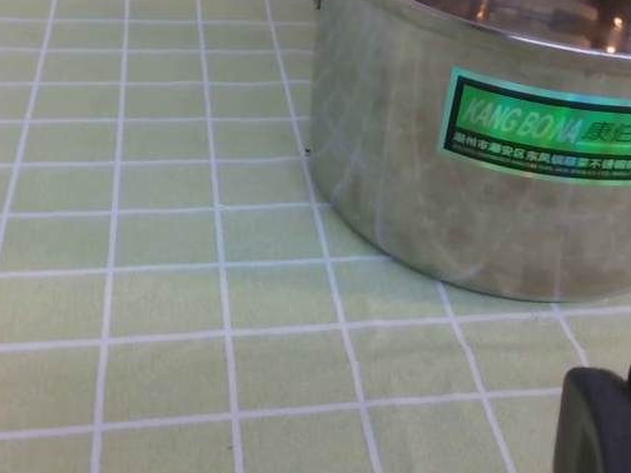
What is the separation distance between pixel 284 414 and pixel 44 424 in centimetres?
9.1

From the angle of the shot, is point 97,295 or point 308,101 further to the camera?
point 308,101

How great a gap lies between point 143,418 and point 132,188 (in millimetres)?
150

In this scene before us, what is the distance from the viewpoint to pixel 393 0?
0.281m

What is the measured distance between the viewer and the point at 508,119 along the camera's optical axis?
0.943 feet

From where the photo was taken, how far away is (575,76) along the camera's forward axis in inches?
10.50

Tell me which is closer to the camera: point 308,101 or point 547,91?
point 547,91

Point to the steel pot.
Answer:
(517,147)

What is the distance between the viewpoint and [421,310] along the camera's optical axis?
1.148ft

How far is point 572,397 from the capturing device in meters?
0.107

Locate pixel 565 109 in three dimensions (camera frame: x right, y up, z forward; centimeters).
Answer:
(9.2, 4.7, 27.8)

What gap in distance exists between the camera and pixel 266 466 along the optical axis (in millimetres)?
284

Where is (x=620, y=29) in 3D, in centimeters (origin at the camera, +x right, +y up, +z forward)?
(18.0, 12.3, 44.8)

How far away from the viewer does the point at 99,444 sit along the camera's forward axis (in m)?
0.286

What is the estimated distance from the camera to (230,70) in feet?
1.681

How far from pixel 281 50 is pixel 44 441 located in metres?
0.338

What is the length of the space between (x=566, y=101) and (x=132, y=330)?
0.657 ft
